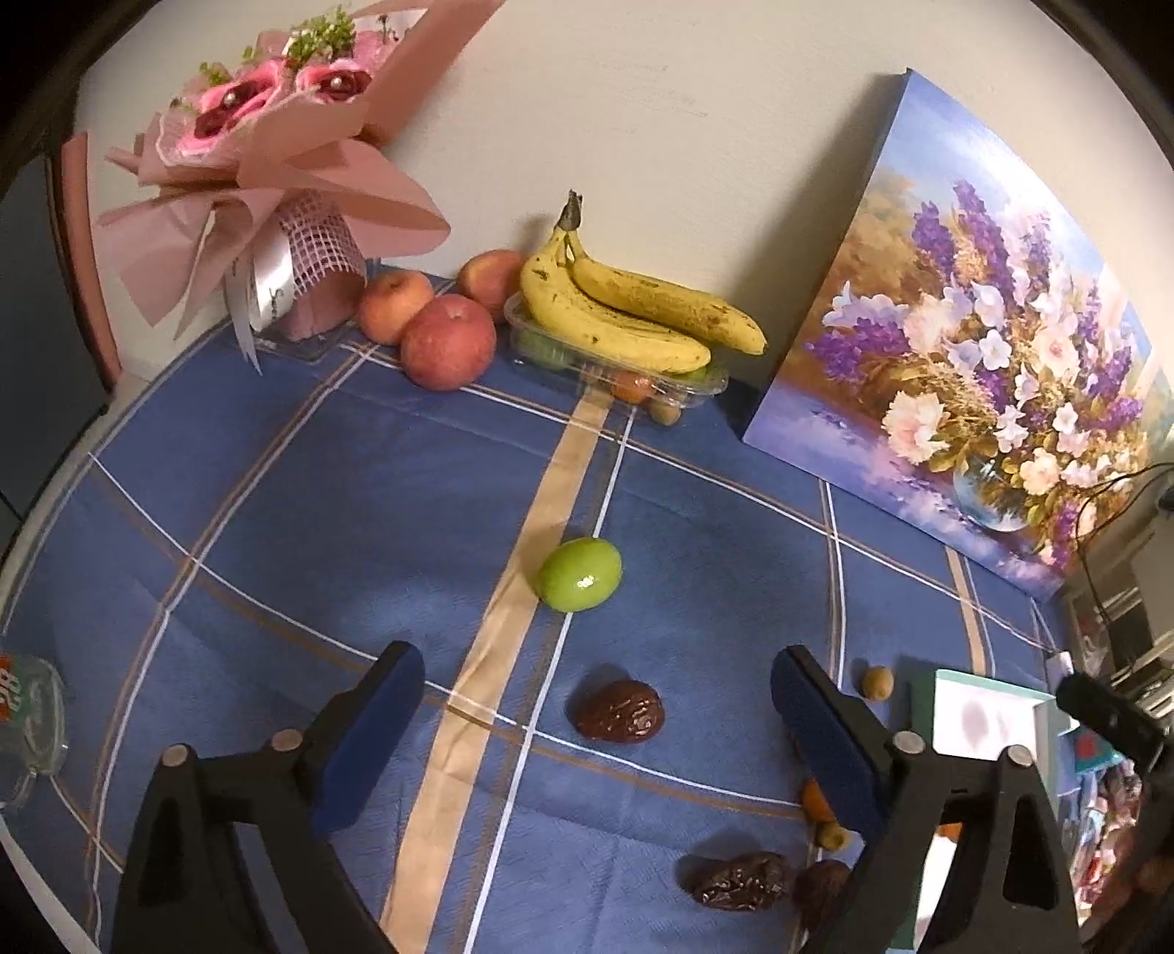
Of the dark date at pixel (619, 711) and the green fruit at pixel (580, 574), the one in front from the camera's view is the dark date.
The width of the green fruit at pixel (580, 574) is 5.1 centimeters.
